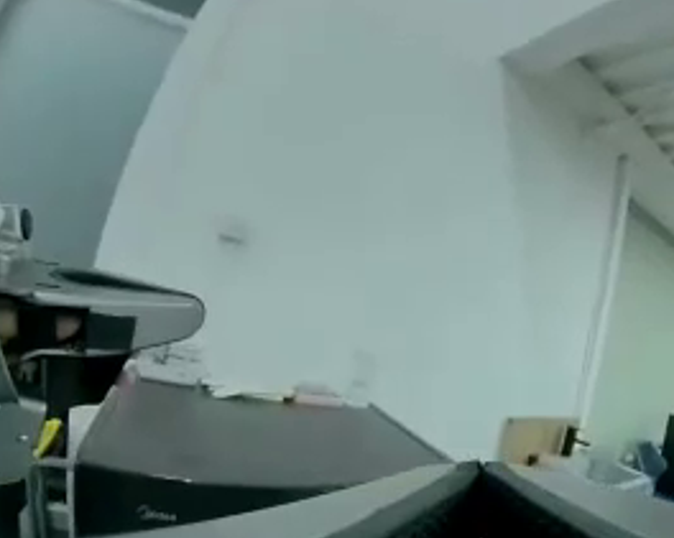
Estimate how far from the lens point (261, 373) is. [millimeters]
1311 mm
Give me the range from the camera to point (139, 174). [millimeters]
1178 mm
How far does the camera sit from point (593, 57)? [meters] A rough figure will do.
1.58 m
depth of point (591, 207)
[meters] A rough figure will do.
1.86 m
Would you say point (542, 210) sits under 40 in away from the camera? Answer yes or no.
no
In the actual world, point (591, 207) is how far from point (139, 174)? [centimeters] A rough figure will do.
214 cm
